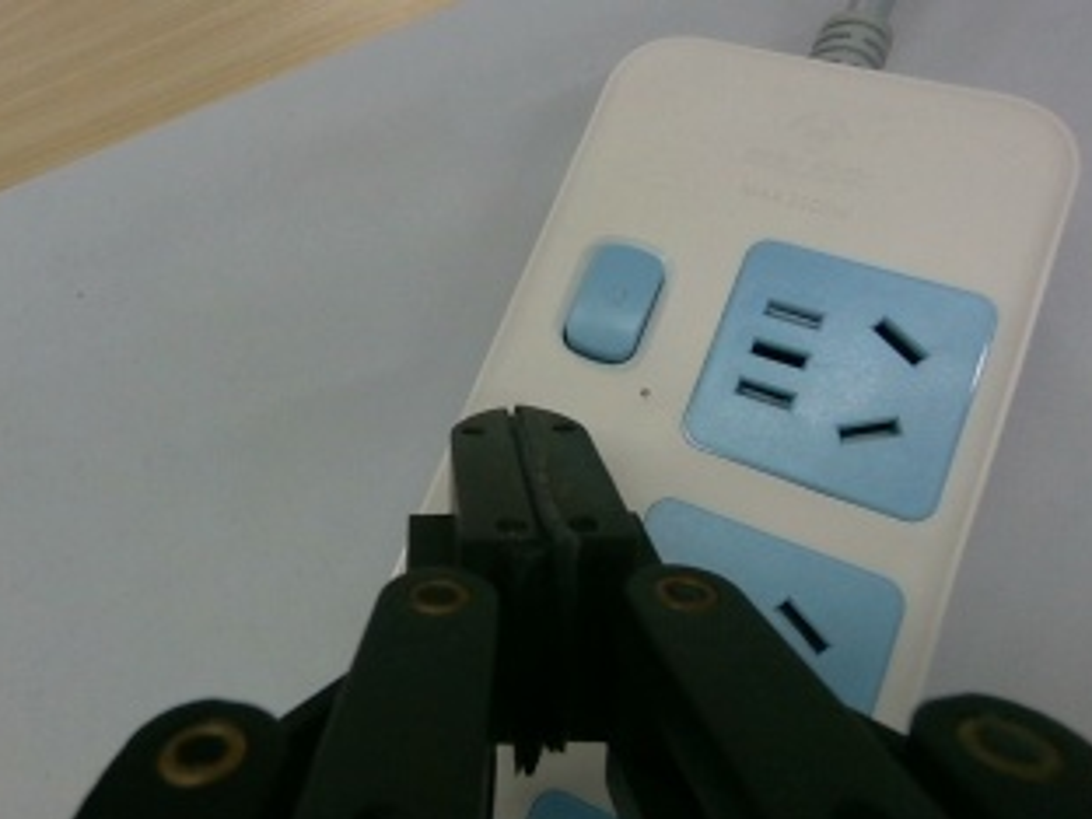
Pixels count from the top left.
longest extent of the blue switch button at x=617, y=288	19 millimetres
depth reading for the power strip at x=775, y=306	110 millimetres
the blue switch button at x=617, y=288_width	11 millimetres
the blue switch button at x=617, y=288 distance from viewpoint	115 millimetres
